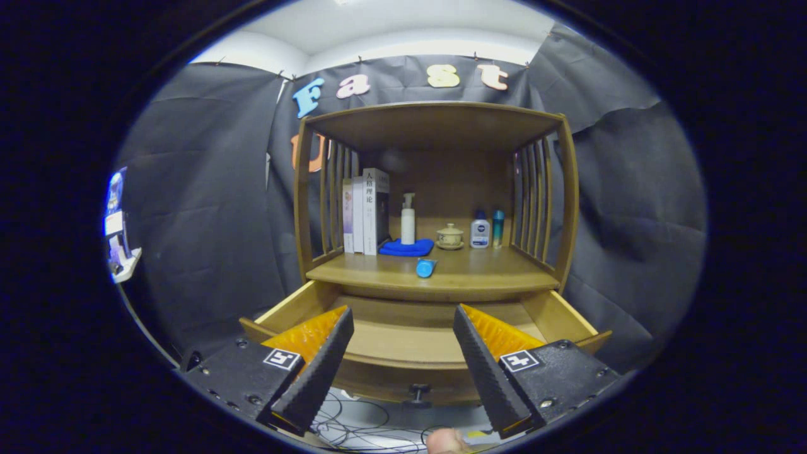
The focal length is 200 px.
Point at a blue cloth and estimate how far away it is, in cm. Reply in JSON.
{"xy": [418, 250], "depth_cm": 58.5}
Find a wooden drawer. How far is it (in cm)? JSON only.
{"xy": [405, 352], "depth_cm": 30.5}
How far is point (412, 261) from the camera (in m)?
0.513
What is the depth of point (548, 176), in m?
0.378
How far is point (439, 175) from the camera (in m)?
0.661
